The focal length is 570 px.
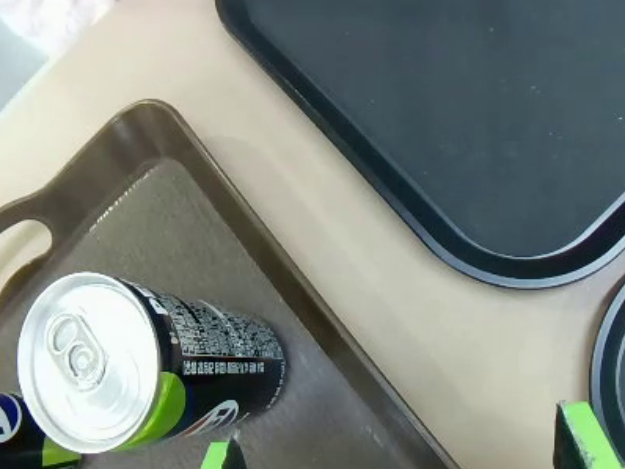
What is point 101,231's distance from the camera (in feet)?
0.98

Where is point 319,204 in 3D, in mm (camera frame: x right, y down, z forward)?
(3, -14, 269)

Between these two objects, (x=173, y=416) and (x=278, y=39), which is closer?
(x=173, y=416)

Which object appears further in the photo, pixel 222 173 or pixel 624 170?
pixel 222 173

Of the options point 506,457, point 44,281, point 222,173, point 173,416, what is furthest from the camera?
point 44,281

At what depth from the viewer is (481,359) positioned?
236 mm

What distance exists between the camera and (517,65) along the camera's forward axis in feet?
0.83

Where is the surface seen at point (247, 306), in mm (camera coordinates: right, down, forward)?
(-31, 34, 266)

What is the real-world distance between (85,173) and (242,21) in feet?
0.39

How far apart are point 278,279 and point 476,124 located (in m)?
0.12

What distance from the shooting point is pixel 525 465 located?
8.72 inches

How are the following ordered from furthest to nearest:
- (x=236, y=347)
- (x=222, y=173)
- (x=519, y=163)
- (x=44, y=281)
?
1. (x=44, y=281)
2. (x=222, y=173)
3. (x=519, y=163)
4. (x=236, y=347)

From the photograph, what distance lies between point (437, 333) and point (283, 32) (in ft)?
0.57

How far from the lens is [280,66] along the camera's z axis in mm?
285

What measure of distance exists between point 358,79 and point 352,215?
0.226ft

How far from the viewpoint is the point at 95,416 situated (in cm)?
14.7

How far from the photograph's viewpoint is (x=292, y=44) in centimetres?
28.8

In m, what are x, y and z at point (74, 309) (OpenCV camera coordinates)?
(-0.070, 0.021, 0.156)

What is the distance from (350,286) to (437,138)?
0.260 ft

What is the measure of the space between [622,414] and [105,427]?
0.672 ft

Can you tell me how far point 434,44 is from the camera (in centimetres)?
26.7

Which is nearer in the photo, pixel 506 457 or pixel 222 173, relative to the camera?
pixel 506 457

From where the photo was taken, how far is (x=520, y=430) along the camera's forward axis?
0.23m
